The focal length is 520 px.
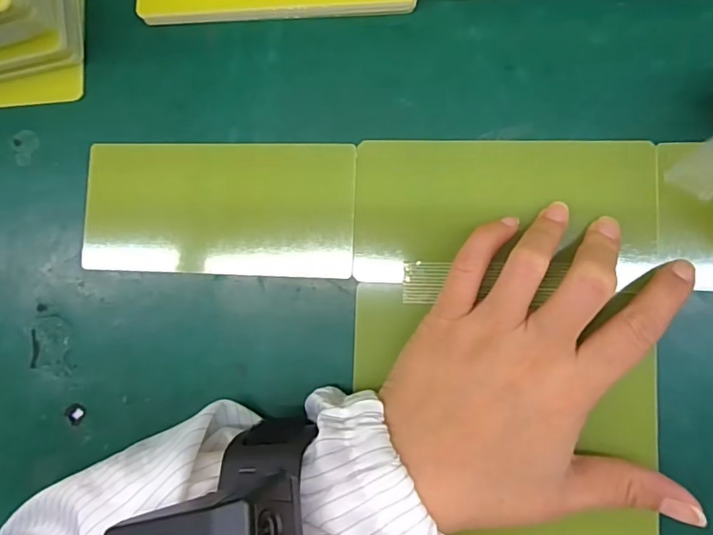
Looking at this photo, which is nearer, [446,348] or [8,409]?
[446,348]

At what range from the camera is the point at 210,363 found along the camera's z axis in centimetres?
26.2

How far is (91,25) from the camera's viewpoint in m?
0.28

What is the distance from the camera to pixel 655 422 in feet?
0.76

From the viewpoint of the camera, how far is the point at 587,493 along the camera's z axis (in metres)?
0.22

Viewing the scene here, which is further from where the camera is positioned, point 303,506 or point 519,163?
point 519,163

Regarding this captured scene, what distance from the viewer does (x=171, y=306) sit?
26.8cm

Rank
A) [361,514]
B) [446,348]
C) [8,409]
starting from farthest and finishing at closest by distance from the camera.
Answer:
[8,409]
[446,348]
[361,514]

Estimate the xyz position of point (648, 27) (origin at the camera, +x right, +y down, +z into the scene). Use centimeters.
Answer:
(13.8, -11.3, 23.4)

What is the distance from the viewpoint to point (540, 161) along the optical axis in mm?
242

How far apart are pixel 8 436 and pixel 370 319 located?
0.649 ft

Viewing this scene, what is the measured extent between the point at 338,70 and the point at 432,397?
162mm

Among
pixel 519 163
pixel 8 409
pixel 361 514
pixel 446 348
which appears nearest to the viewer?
pixel 361 514

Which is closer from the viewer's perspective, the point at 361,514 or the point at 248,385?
the point at 361,514

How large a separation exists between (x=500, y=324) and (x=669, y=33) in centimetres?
16.0

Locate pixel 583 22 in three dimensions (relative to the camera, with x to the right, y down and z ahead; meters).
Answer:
(0.109, -0.117, 0.238)

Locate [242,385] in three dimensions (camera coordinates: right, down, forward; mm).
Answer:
(-56, 57, 261)

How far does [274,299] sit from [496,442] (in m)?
0.12

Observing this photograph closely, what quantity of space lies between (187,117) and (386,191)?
0.372 ft

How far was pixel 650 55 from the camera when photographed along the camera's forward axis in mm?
235

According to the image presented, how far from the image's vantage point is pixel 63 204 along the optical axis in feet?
0.91

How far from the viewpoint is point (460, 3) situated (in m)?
0.24

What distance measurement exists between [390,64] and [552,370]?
0.16 m
